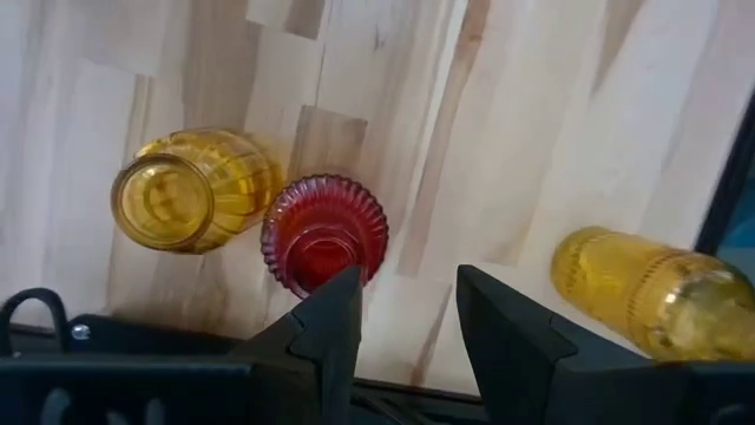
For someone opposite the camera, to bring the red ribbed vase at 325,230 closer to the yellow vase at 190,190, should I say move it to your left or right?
right
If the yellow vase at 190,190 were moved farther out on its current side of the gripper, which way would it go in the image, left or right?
left
